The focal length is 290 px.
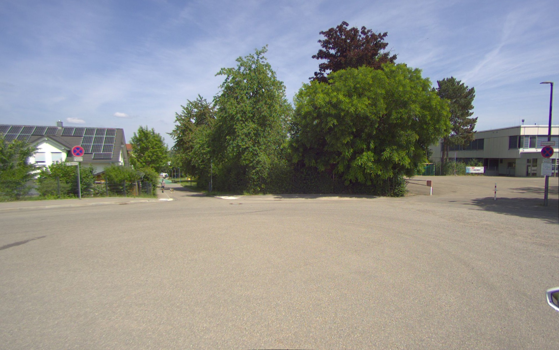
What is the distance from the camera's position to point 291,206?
1483 centimetres

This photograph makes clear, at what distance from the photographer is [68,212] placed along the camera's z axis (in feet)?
36.8

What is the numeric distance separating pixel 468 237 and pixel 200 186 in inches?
1685

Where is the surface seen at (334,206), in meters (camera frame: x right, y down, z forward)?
(2.73, 1.43, 14.71)

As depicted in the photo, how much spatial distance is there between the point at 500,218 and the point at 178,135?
1758 inches

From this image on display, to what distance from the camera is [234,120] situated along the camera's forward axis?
896 inches

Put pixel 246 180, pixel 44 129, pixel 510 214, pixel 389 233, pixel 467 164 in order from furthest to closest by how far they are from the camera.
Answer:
pixel 467 164, pixel 44 129, pixel 246 180, pixel 510 214, pixel 389 233

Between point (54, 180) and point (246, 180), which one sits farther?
point (246, 180)

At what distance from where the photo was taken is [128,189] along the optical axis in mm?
19897

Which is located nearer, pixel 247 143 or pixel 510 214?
pixel 510 214

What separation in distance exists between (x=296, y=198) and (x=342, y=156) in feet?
15.7

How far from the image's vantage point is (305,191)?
22.6 m

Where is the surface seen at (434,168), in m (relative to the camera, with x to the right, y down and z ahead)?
(27.47, -1.52, 51.44)

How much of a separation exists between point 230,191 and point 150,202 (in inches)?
451

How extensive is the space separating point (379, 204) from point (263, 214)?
7333mm

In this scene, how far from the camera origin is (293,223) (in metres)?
9.20

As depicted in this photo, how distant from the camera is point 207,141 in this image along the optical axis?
25.8 metres

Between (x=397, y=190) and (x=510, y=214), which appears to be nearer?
(x=510, y=214)

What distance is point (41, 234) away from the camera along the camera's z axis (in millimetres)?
7146

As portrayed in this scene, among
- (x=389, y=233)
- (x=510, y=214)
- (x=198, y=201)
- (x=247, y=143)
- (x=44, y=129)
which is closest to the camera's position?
(x=389, y=233)

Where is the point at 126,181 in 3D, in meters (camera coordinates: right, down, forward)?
(-10.62, 0.31, 19.60)

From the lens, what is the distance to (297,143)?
21409 millimetres

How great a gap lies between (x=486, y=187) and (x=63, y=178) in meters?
30.8
